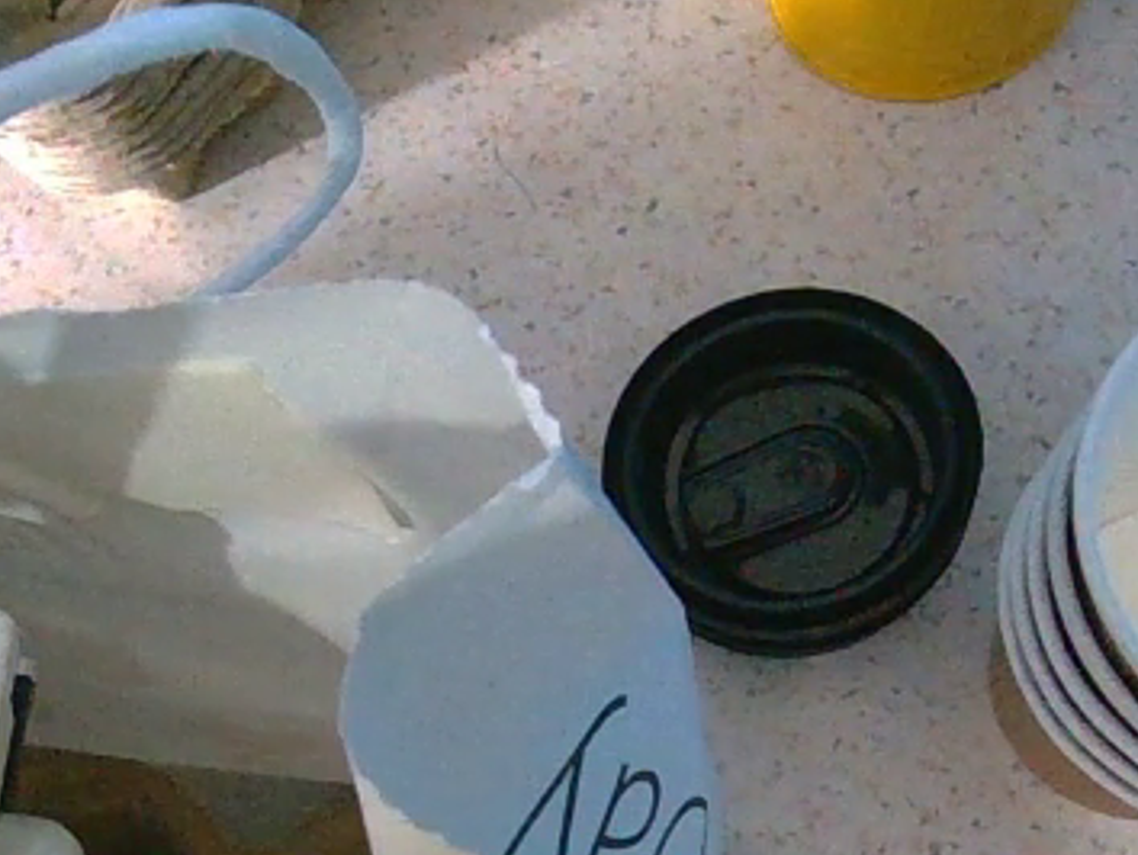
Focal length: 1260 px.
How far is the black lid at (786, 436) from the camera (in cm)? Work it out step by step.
Actual span: about 9.0 cm
Endpoints: (708, 312), (899, 613)
Span in pixels = sqrt((899 - 708)^2 + (613 - 312)^2) = 356 px
Depth = focal length * actual span / span in pixels = 1260 * 9.0 / 356 = 31.9 cm
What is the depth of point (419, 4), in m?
0.414
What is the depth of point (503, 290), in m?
0.380
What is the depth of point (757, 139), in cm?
37.6
